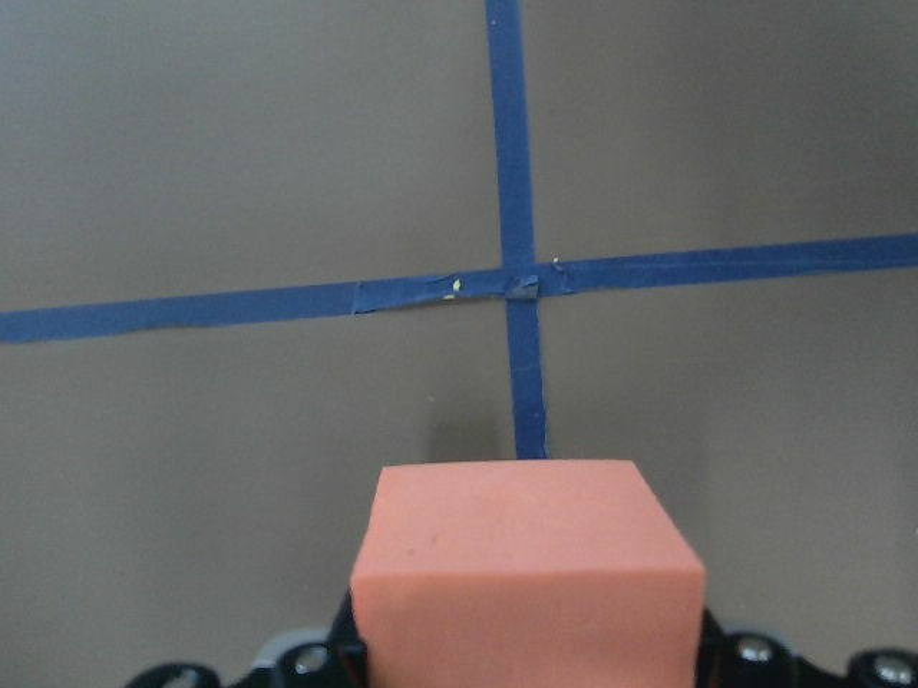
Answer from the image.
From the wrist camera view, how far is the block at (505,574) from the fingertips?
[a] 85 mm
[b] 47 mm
[b]
